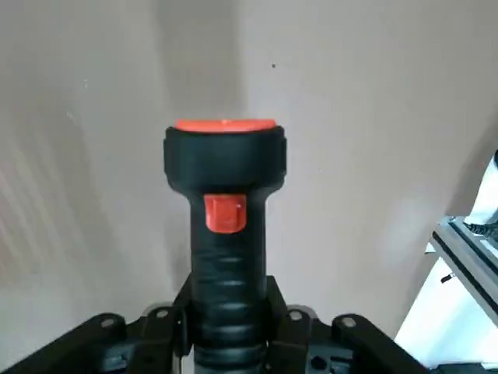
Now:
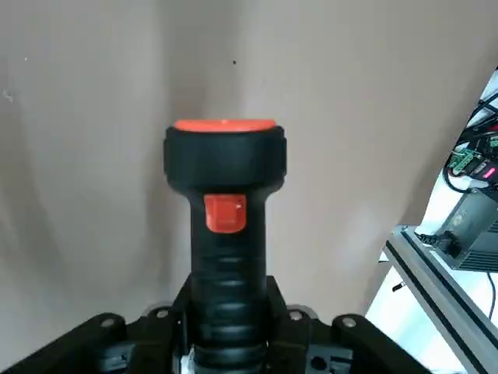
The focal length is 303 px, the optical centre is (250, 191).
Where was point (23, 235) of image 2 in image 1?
[89, 236]
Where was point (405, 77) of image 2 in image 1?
[449, 65]
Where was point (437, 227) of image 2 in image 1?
[488, 216]
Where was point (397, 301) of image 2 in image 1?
[445, 292]
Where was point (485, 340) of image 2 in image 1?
out of view
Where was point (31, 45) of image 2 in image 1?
[92, 68]
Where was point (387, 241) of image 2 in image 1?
[434, 232]
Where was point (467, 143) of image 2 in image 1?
out of view
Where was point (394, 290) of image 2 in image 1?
[442, 281]
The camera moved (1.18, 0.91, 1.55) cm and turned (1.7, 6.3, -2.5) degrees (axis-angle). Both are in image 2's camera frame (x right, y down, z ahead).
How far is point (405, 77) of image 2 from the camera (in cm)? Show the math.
Same point in image 1: (449, 65)
Lens distortion: small
Corrected for the turn = (449, 65) rotated by (-1.7, -6.3, 2.5) degrees = (407, 90)
Shift in y = 90 − 77 = 13 px
Pixels from centre = 90 − 191 = -101 px
Depth = (focal length × move down − pixels from centre × move ahead) / shift = (303 × 0.91 − (-101) × 1.55) / 13 = (275.73 − (-156.55)) / 13 = 432.28 / 13 = 33.3 cm
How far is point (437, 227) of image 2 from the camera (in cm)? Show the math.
Same point in image 1: (488, 216)
Lens distortion: small
Corrected for the turn = (488, 216) rotated by (-1.7, -6.3, 2.5) degrees = (438, 232)
Shift in y = 232 − 227 = 5 px, too small to triangulate
Depth by eye ≈ 44.6 cm
